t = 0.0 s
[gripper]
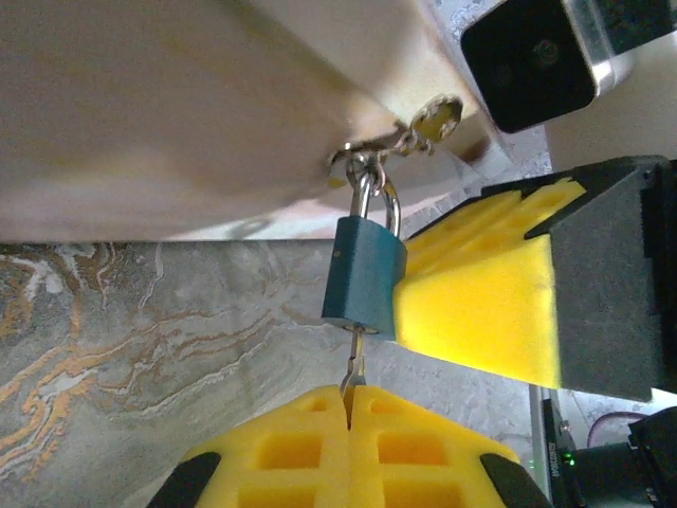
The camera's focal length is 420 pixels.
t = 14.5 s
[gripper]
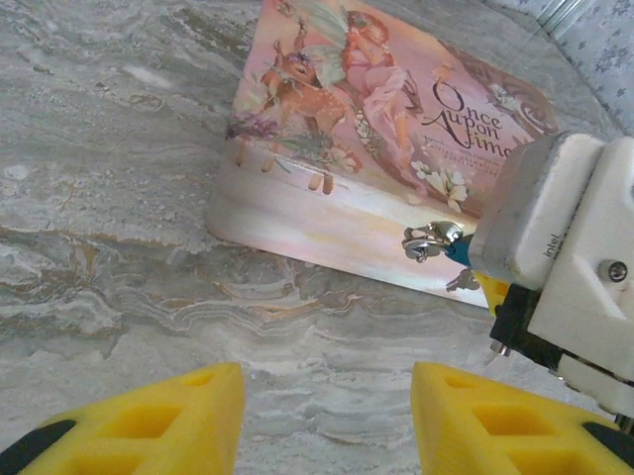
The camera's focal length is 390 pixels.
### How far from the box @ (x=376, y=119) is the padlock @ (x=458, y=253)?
Roughly 0.087 m

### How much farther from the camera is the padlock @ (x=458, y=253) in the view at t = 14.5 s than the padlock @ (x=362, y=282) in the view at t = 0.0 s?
0.117 m

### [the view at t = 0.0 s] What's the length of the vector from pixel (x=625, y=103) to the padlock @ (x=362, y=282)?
Roughly 0.115 m

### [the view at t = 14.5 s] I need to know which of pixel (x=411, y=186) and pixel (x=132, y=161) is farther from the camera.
Pixel (x=132, y=161)

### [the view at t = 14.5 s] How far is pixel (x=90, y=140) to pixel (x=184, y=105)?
Roughly 0.071 m

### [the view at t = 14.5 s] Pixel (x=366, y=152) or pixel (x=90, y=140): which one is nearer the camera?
Pixel (x=366, y=152)

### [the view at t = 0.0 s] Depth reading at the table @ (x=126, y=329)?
Roughly 0.100 m

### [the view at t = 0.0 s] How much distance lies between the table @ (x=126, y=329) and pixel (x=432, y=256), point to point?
Roughly 0.079 m

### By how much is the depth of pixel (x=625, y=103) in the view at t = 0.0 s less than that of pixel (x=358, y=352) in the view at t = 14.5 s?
0.104 m

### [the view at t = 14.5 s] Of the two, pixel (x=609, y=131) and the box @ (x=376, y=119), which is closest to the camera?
The box @ (x=376, y=119)

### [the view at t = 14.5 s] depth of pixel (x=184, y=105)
Roughly 0.281 m

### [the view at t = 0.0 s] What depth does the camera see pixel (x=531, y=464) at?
Roughly 0.340 m

